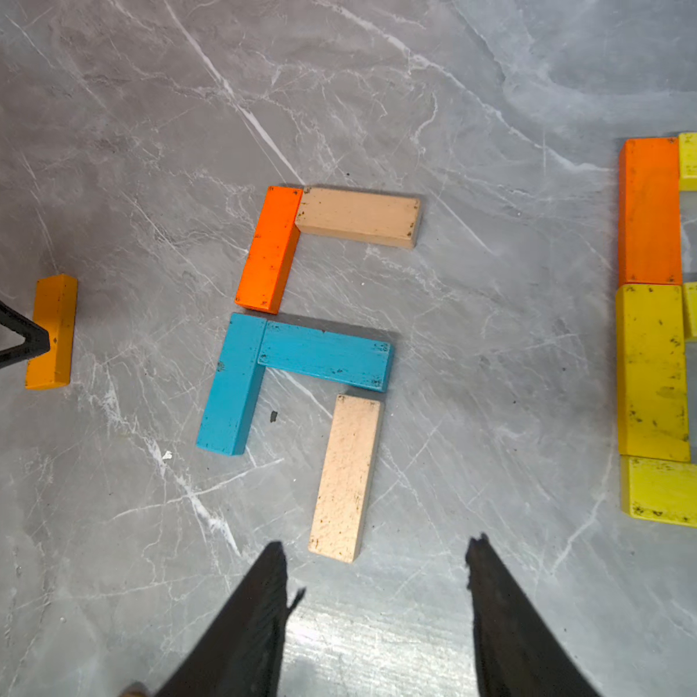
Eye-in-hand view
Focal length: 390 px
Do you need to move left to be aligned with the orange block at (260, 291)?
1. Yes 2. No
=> 1.
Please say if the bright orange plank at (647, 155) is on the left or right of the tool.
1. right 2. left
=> 1.
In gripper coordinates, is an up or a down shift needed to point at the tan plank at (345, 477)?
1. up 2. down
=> 2.
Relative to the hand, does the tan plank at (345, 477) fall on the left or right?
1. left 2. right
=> 1.
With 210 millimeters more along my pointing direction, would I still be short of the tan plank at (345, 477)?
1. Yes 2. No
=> 2.
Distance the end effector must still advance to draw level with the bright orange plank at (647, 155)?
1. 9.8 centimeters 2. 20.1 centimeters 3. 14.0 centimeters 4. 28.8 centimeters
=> 2.
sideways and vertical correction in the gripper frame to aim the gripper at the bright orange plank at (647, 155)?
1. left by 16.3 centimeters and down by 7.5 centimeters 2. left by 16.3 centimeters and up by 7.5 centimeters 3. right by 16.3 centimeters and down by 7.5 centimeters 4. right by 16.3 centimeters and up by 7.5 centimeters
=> 4.
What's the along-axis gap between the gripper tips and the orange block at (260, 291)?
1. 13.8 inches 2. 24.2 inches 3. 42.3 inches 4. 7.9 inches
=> 4.
